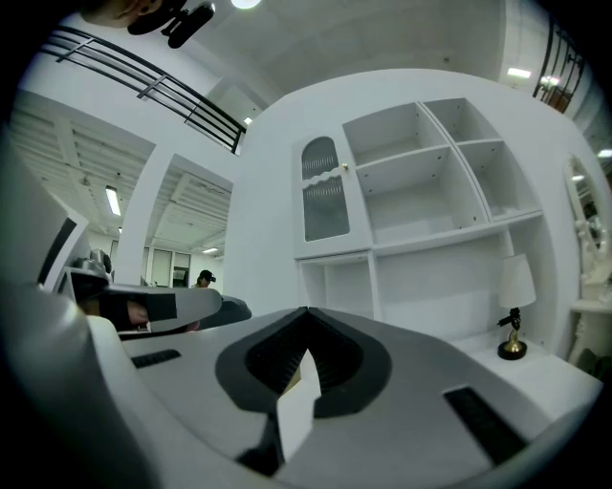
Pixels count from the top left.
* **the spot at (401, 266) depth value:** 58.8 centimeters
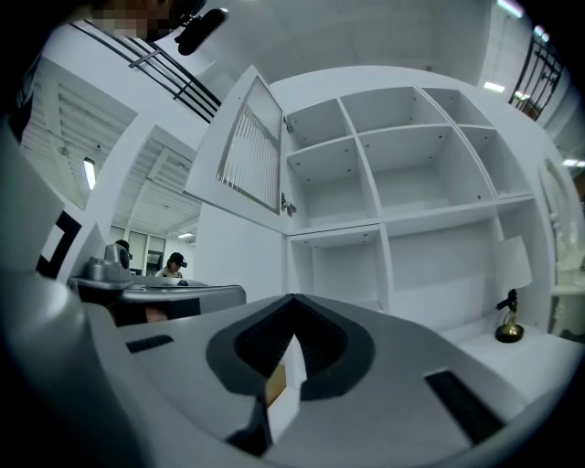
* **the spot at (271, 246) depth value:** 76.7 centimeters
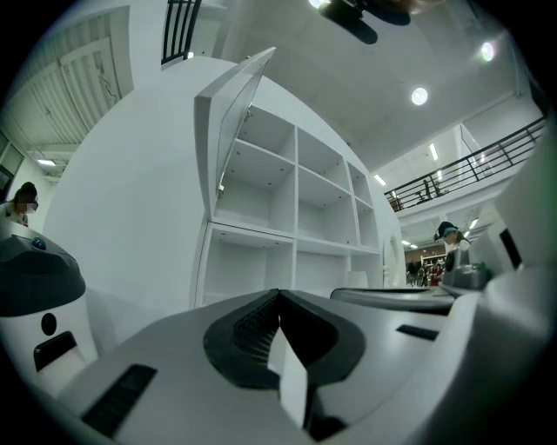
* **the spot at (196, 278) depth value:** 28.6 centimeters
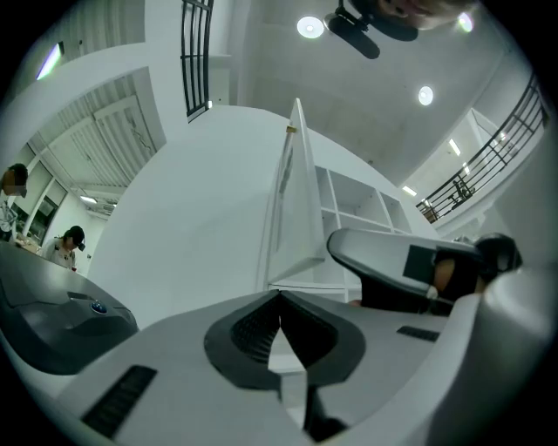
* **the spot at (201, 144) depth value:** 102.6 centimeters
